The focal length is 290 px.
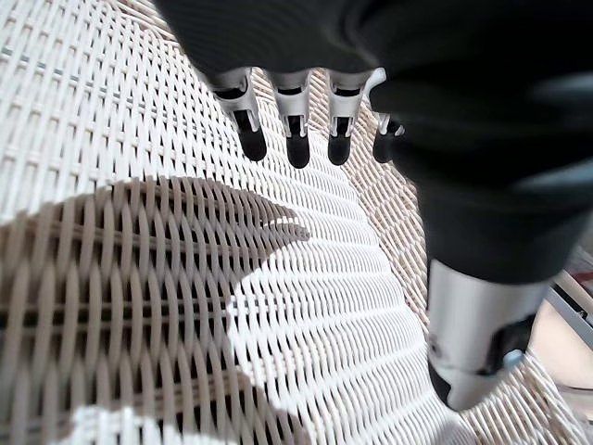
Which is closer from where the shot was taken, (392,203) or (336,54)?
(336,54)

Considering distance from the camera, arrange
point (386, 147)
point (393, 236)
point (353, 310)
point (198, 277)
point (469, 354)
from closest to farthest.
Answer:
point (469, 354), point (198, 277), point (386, 147), point (353, 310), point (393, 236)

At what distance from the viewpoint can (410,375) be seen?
19.5cm

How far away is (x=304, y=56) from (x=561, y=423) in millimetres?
266

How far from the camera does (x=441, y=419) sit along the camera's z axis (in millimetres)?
193

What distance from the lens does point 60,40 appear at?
14.0 cm

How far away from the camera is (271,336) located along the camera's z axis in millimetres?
134

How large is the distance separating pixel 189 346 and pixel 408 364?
155mm

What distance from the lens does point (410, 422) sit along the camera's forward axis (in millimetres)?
171

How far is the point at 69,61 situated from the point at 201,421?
17.0 cm

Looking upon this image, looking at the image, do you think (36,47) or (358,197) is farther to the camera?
(358,197)

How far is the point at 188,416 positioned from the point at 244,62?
0.11m

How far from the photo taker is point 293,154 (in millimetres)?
154

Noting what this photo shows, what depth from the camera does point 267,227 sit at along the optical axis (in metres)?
0.17

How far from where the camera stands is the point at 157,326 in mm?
102

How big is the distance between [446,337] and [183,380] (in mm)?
85

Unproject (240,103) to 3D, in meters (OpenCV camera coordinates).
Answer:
(-0.025, -0.055, 0.118)

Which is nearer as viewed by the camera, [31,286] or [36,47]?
[31,286]

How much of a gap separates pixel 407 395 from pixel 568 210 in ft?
0.56

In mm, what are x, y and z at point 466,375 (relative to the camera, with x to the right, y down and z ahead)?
(40, 34, 72)

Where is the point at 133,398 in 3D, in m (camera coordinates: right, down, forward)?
(-0.051, 0.048, 0.088)

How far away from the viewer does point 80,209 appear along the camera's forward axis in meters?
0.10

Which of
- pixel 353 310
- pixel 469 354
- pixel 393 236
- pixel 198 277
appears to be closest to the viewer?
pixel 469 354
